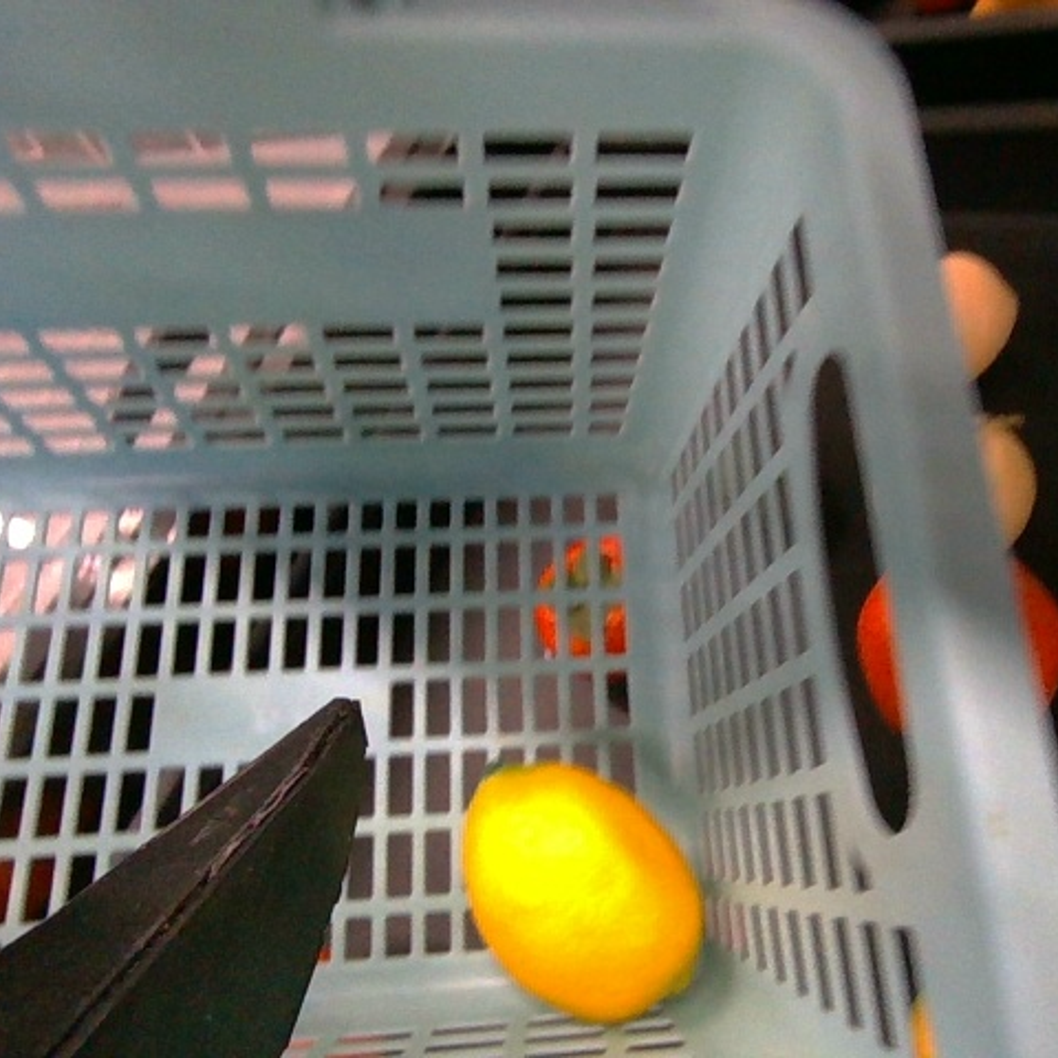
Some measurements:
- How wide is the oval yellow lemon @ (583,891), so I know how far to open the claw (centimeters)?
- The oval yellow lemon @ (583,891) is roughly 8.9 cm across.
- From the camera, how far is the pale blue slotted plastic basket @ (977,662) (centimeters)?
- The z-distance from the camera to the pale blue slotted plastic basket @ (977,662) is 15.2 cm.
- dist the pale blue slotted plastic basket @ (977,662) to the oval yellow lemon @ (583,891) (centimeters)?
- The pale blue slotted plastic basket @ (977,662) and the oval yellow lemon @ (583,891) sit about 16.1 cm from each other.
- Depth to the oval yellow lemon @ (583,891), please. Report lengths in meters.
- The distance from the camera to the oval yellow lemon @ (583,891) is 0.265 m.
